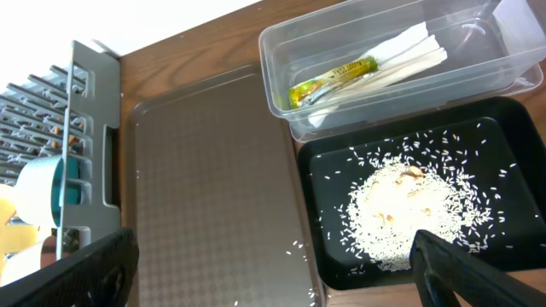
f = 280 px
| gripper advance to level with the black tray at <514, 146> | 0.237 m. |
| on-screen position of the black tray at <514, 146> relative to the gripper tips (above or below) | Above. |
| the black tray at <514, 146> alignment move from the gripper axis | Right 0.296 m, down 0.061 m. |
